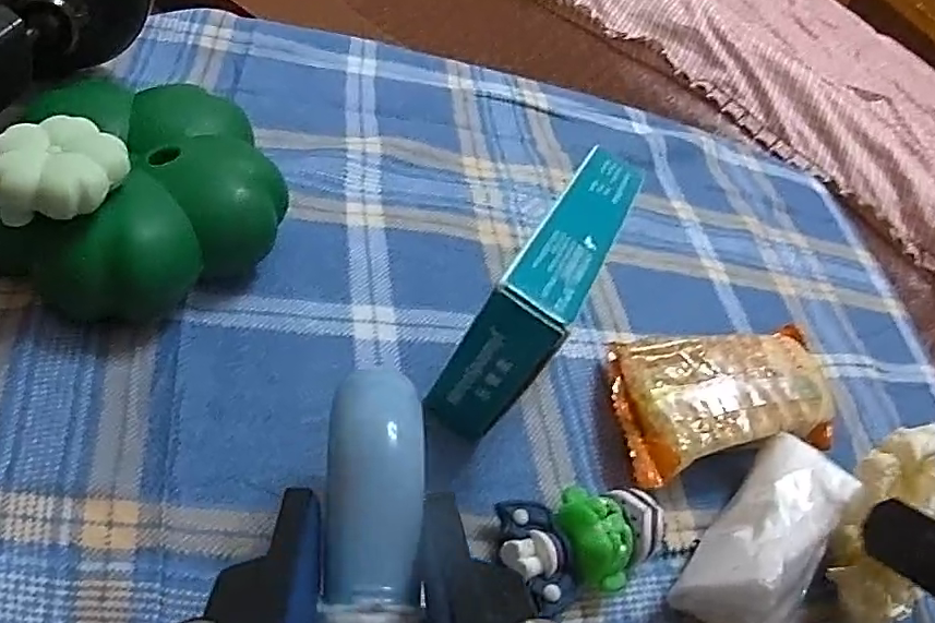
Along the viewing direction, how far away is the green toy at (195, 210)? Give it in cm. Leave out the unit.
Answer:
17.3
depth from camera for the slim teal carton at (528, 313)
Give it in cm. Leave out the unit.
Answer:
14.1
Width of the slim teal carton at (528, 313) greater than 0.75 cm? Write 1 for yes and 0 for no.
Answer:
1
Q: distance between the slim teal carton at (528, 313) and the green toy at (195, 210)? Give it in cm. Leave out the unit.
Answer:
9.2
